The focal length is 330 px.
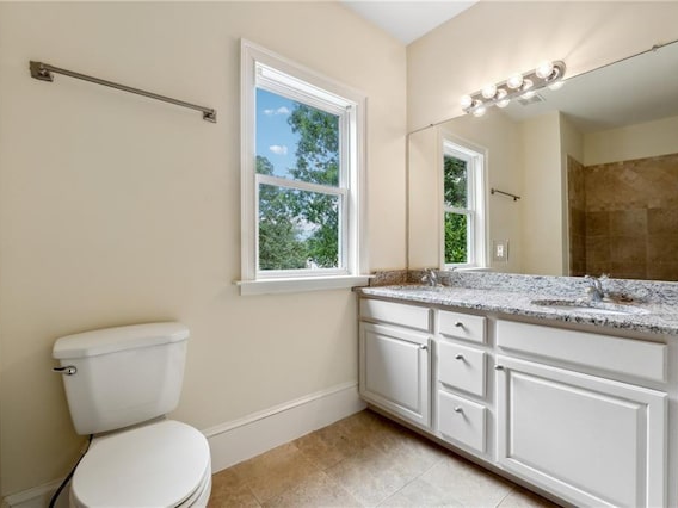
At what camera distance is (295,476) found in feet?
5.12

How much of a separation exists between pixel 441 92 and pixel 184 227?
1.90 metres

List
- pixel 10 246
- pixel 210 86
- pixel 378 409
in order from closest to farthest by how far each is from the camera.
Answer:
pixel 10 246, pixel 210 86, pixel 378 409

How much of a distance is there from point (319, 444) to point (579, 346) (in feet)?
4.51

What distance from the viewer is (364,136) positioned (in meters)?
2.17

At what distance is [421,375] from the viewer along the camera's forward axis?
5.74ft

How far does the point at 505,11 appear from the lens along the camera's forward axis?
194cm

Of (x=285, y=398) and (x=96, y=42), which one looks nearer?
(x=96, y=42)

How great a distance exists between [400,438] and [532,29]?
8.02ft

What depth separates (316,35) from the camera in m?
1.96

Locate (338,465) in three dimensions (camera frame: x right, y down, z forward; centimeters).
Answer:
(0, 106, 163)

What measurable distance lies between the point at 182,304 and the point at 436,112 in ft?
6.67

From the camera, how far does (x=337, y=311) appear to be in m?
2.05

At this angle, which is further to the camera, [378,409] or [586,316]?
[378,409]

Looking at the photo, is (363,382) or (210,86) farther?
(363,382)

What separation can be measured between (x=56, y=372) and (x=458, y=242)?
2.24 meters

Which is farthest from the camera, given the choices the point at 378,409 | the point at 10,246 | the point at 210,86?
the point at 378,409

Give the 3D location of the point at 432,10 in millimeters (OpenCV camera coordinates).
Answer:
(614, -1593, 2121)

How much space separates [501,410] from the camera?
1419 millimetres

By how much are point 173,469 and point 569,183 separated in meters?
2.17

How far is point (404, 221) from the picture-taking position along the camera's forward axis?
2435mm

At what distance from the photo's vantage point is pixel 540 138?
187 centimetres

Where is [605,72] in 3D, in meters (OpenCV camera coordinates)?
(1.32, -0.90, 1.59)
